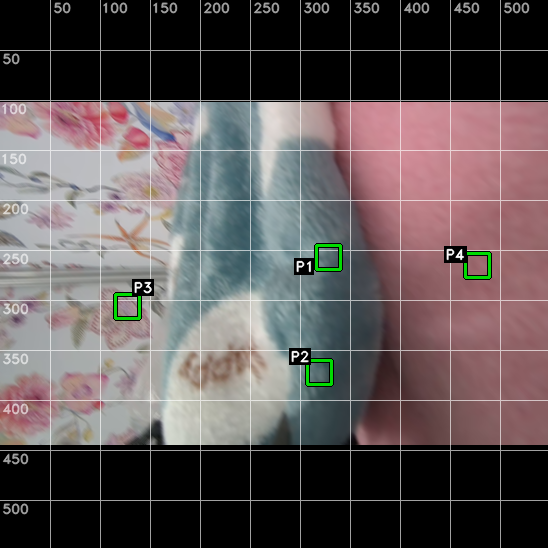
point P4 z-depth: 6 centimetres
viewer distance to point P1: 8 centimetres
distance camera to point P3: 92 centimetres
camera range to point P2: 8 centimetres
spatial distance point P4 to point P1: 4 centimetres
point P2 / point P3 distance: 95 centimetres
